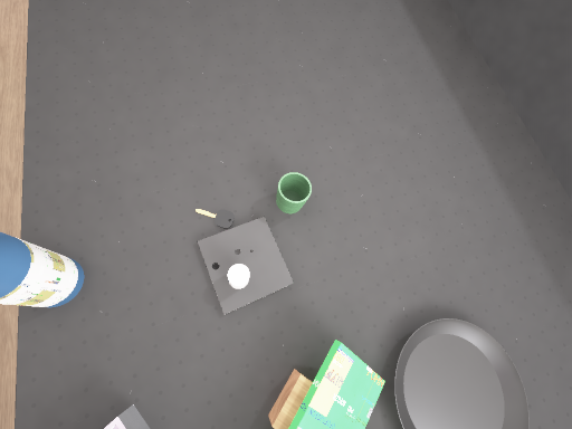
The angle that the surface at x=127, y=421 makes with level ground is 89 degrees.
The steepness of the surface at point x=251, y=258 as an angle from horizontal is 1 degree.
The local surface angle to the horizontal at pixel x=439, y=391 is 0 degrees.
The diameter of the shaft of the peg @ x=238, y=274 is 27 mm.
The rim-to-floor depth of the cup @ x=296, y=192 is 46 mm.
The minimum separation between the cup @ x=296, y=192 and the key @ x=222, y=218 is 66 mm.
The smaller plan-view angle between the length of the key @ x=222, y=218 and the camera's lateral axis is 16 degrees.
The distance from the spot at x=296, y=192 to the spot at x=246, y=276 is 159 mm.
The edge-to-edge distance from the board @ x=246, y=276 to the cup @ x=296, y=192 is 27 mm.
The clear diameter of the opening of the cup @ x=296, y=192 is 42 mm.
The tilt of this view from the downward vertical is 22 degrees.
